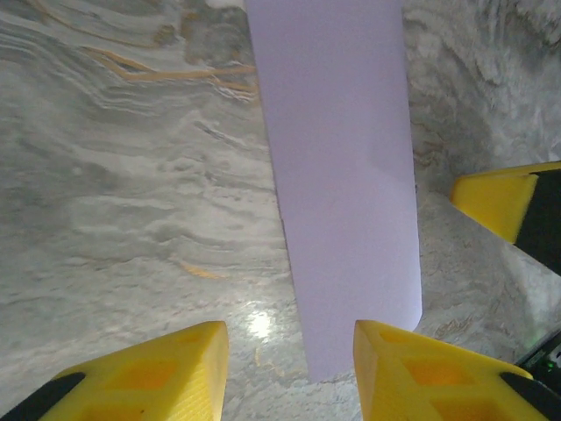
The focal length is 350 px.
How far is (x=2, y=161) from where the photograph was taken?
10.2cm

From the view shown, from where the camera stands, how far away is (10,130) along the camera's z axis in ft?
0.334

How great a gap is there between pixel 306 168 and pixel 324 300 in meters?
0.072

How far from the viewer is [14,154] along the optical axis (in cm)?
10.3

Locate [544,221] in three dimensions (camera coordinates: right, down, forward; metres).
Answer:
(0.122, 0.005, 0.159)

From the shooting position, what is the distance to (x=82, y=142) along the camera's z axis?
11.3 cm

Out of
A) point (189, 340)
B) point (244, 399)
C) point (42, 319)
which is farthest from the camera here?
point (244, 399)

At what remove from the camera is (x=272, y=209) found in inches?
6.26

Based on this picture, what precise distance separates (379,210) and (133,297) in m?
0.139

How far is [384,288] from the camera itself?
214 millimetres

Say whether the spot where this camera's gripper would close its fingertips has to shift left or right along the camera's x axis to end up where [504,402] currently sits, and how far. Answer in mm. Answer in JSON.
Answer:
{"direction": "right", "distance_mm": 35}

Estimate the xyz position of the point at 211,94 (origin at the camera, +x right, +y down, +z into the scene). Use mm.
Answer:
(-29, -46, 136)

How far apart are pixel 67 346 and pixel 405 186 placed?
0.618 feet

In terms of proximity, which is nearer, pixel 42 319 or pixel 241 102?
pixel 42 319

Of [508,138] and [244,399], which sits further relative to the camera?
[508,138]

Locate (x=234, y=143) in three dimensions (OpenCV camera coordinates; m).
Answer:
(-0.021, -0.028, 0.144)

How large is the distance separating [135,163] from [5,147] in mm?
37

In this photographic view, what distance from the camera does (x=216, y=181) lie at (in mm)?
142

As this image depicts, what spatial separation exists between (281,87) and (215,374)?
0.120 m

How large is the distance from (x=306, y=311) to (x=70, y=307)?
0.107 meters

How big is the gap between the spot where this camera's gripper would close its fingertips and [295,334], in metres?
0.090

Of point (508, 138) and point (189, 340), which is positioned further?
point (508, 138)

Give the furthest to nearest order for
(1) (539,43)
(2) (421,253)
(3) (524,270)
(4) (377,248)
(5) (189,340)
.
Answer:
(3) (524,270), (1) (539,43), (2) (421,253), (4) (377,248), (5) (189,340)

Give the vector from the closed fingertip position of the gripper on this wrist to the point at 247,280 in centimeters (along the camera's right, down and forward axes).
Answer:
(-1.8, -0.4, 6.4)

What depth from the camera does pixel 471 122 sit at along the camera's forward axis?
24.6 cm

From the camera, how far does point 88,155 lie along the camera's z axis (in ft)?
0.375

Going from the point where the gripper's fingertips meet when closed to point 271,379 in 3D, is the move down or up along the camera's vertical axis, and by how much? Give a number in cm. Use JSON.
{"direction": "down", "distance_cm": 5.0}
